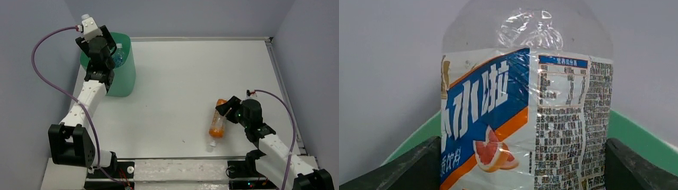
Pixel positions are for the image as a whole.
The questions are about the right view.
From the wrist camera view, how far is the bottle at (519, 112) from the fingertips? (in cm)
3.5

